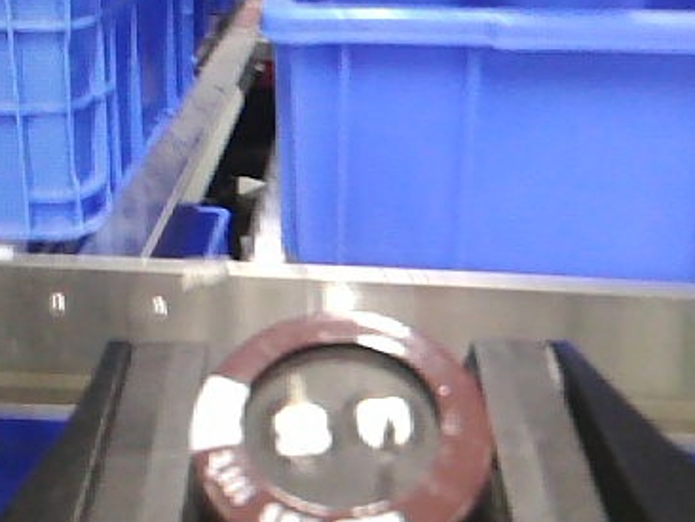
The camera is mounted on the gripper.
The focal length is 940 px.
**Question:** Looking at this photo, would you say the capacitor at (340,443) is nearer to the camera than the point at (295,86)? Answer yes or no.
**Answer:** yes

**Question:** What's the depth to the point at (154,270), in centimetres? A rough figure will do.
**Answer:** 52 centimetres

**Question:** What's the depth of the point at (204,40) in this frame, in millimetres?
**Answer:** 1062 millimetres

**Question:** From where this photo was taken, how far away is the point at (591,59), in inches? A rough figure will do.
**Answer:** 19 inches

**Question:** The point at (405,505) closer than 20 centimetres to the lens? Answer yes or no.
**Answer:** yes

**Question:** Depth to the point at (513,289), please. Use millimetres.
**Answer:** 514 millimetres

